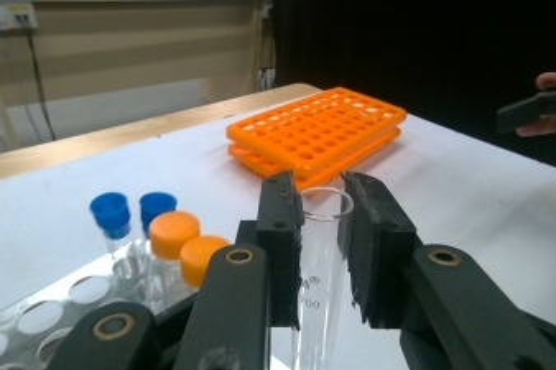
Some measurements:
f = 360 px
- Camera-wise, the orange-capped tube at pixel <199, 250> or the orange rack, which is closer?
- the orange-capped tube
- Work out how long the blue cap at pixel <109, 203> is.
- 2.1 cm
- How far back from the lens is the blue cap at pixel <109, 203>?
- 16.6 cm
